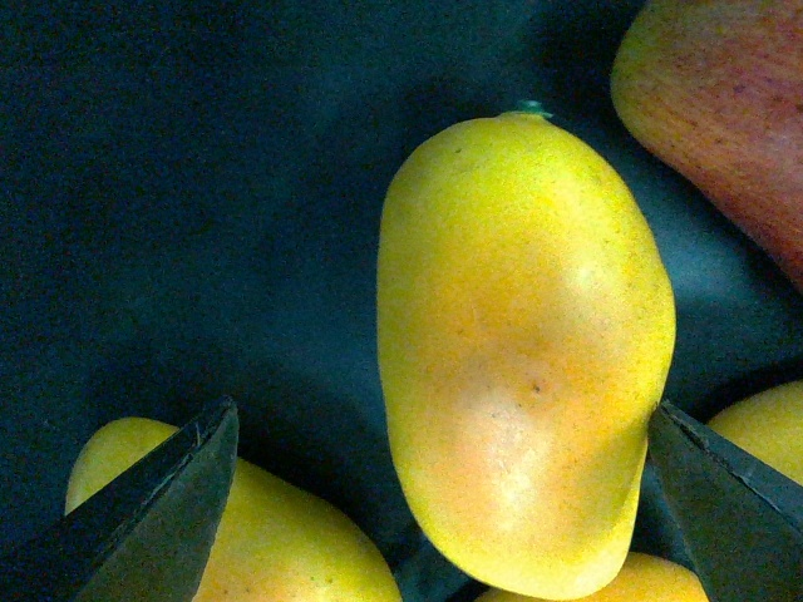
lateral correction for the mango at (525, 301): right
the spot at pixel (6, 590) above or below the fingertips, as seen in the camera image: below
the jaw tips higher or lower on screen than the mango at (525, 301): lower
